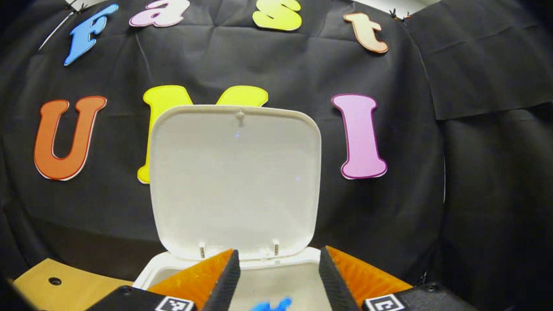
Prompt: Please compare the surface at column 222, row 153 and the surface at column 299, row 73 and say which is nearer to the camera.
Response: Weighing the surface at column 222, row 153 against the surface at column 299, row 73 for camera distance, the nearer is the surface at column 222, row 153.

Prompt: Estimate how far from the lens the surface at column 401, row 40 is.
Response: From the viewpoint of this photo, the surface at column 401, row 40 is 0.669 m away.

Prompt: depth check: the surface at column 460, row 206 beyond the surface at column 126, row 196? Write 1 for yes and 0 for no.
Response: 1

